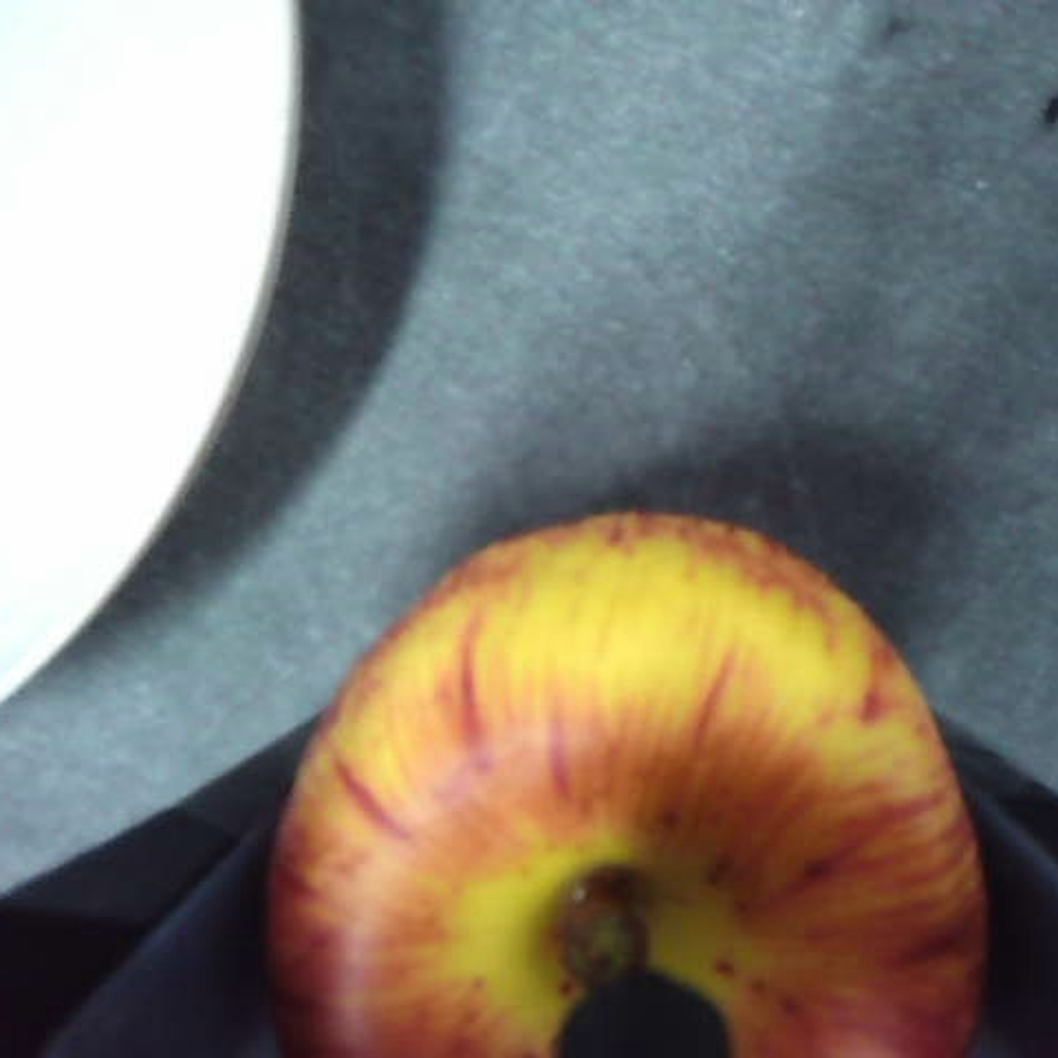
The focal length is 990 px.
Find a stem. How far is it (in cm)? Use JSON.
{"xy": [602, 942], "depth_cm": 7.4}
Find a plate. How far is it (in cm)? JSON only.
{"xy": [98, 175], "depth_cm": 13.3}
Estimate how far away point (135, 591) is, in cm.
14.6
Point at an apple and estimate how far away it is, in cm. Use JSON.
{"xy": [633, 748], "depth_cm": 7.9}
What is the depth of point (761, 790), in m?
0.080
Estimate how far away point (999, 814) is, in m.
0.098
